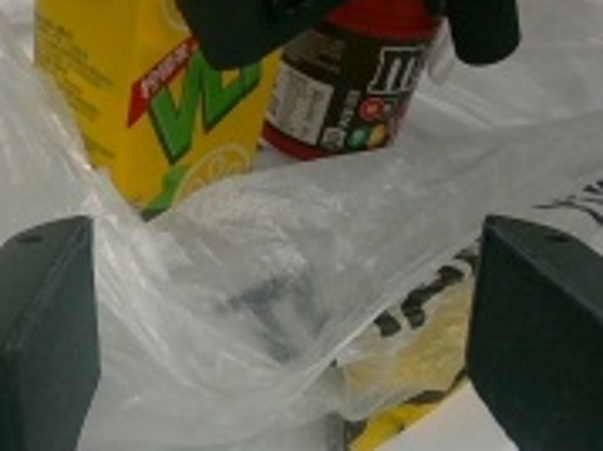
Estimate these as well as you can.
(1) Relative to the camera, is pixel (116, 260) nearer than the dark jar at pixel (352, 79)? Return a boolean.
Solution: True
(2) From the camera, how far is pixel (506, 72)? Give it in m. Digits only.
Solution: 0.323
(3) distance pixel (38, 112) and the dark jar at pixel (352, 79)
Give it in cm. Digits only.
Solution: 17.2
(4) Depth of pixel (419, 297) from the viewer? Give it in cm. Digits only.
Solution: 18.6
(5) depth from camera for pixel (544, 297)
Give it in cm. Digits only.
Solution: 9.3
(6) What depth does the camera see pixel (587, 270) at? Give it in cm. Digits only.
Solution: 9.3
